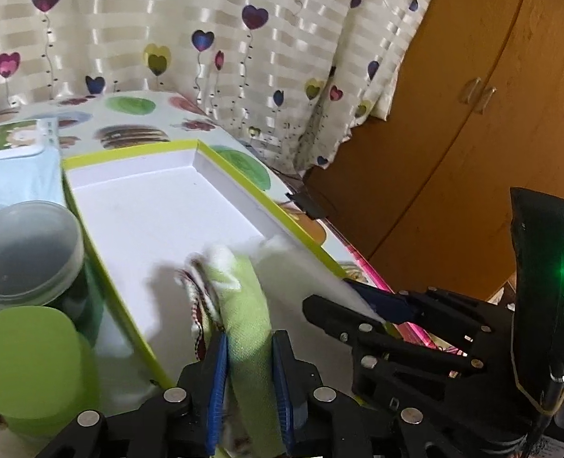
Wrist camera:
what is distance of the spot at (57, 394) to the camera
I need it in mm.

63 millimetres.

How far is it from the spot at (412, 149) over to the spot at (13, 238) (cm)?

94.6 centimetres.

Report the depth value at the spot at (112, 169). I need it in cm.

23.5 centimetres.

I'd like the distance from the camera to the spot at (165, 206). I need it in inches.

9.6 inches.

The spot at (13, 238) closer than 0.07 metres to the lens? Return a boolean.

False

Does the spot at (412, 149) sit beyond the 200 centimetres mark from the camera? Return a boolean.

False

